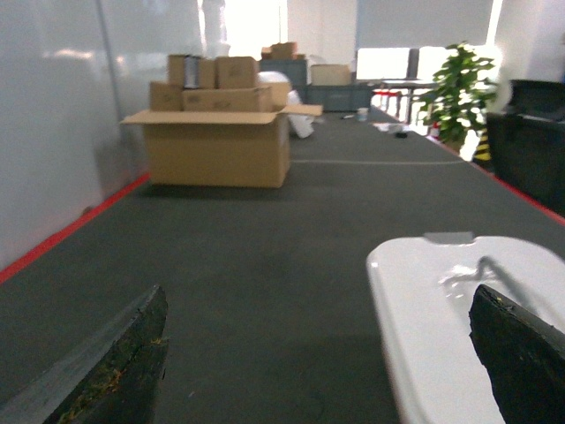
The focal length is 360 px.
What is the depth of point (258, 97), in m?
1.092
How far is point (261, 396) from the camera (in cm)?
45.3
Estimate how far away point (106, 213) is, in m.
1.014
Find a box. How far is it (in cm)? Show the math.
Pixel: (238, 72)
Endpoints: (217, 72), (258, 72)
Size in pixels = 258 - 217 = 41 px
Real size ≈ 13.3 cm
Distance from the camera = focal length × real size / size in pixels = 360 × 13.3 / 41 = 116.8 cm
